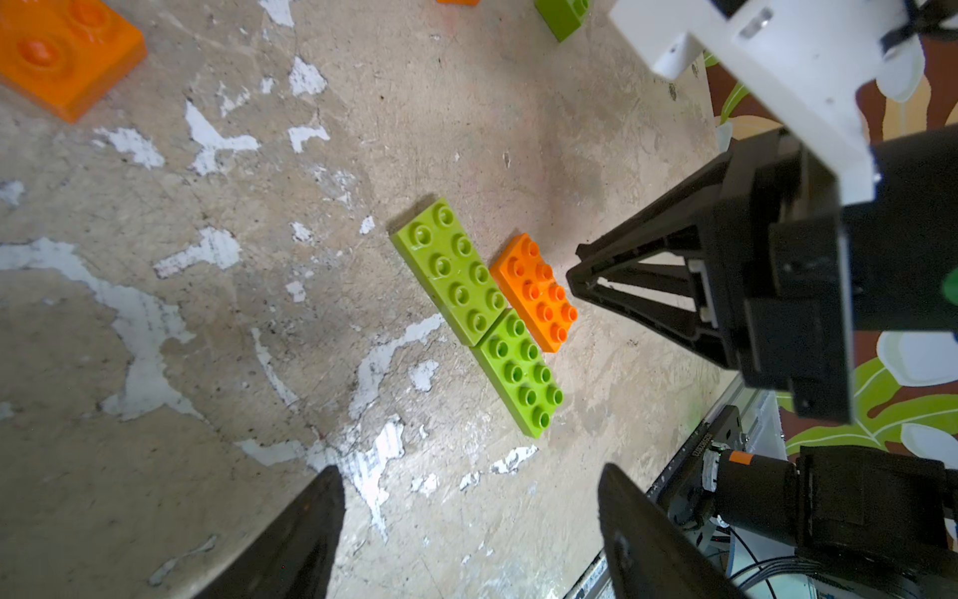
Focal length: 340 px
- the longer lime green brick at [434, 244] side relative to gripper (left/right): Left.
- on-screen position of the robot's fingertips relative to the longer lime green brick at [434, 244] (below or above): Below.
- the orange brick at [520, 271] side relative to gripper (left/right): Right.
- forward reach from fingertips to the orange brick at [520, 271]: 0.114m.
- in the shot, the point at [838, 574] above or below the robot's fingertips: Below.
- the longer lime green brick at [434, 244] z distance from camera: 0.156m.
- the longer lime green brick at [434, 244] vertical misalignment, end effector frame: Up 0.037m.
